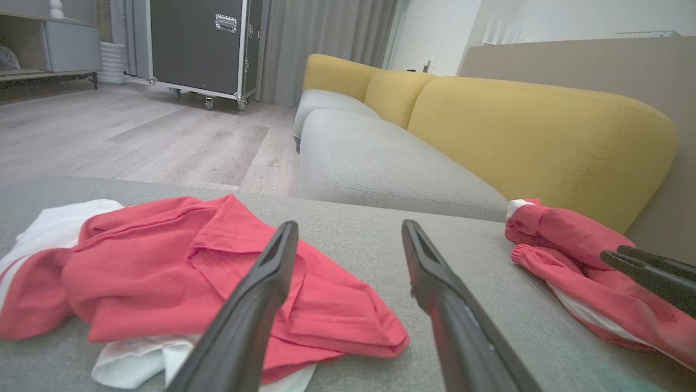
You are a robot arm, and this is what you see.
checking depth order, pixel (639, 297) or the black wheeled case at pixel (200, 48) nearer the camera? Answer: Pixel (639, 297).
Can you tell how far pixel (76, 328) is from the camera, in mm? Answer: 151mm.
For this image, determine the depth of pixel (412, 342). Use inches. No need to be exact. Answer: 8in.
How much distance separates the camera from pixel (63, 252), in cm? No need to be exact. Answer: 16cm.
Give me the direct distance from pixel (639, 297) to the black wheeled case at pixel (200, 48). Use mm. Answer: 2642mm.
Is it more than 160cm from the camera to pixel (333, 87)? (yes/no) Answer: Yes.
